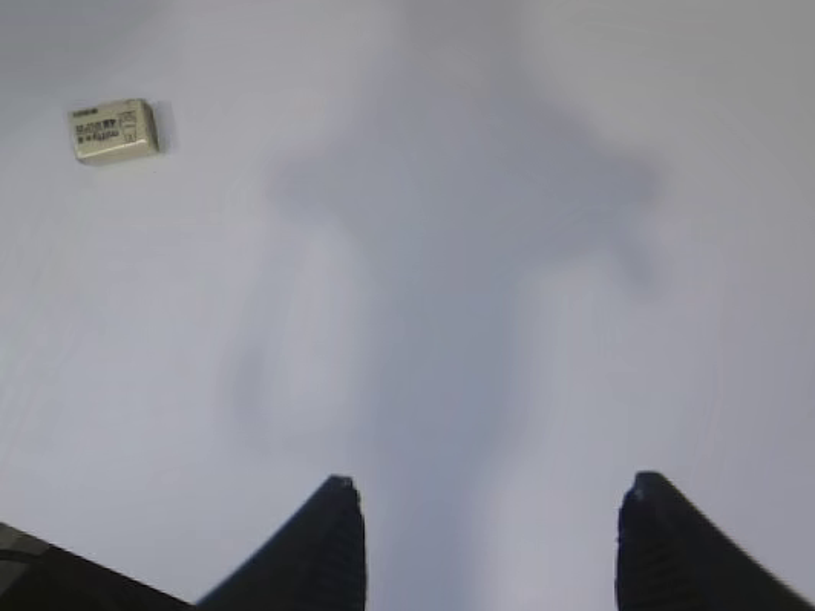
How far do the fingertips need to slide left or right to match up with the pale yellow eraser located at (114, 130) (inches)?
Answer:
6.1 inches to the left.
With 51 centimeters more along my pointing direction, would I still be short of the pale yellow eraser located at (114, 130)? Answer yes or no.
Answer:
No.
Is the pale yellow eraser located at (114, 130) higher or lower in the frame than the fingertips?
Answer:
Higher.
